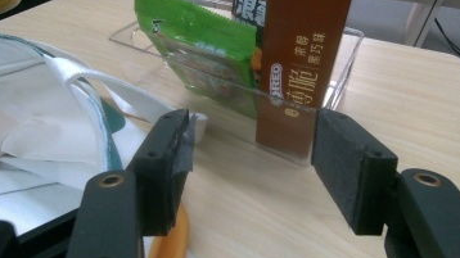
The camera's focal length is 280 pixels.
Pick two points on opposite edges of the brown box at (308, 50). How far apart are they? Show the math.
True span ≈ 5.2 cm
Edges: (263, 39), (334, 57)
Span in the image = sqrt((334 - 263)^2 + (57 - 39)^2) = 73 px
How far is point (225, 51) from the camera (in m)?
0.21
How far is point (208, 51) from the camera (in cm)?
21.8
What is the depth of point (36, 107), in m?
0.29
